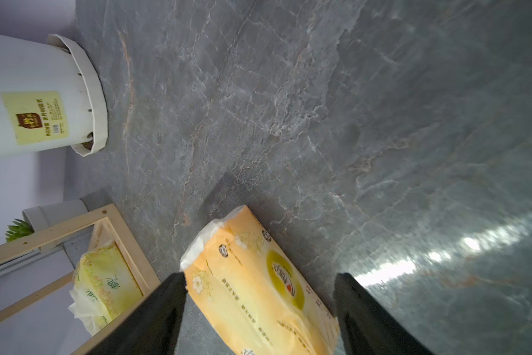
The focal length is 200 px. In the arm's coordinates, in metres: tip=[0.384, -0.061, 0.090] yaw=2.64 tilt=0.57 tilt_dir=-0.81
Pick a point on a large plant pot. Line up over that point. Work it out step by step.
Large plant pot: at (38, 98)
Spot straight below the gripper: (311, 214)
Gap right in the picture ≈ -0.326 m
Gap up in the picture ≈ 0.085 m
Picture right, in the arm's axes = (cos(yaw), sin(yaw)) = (cos(2.64), sin(2.64)) = (-0.877, 0.481)
Picture up, in the arm's axes = (-sin(yaw), cos(yaw)) = (-0.481, -0.877)
Move = gap right × picture right + gap up × picture up = -0.326 × (-0.877, 0.481) + 0.085 × (-0.481, -0.877) = (0.245, -0.231) m
New position = tip + move = (0.384, -0.061) + (0.245, -0.231) = (0.629, -0.292) m
Length of the move = √(0.245² + (-0.231)²) = 0.337 m
Lined up already (within 0.02 m)? 0.337 ≥ 0.02, so no
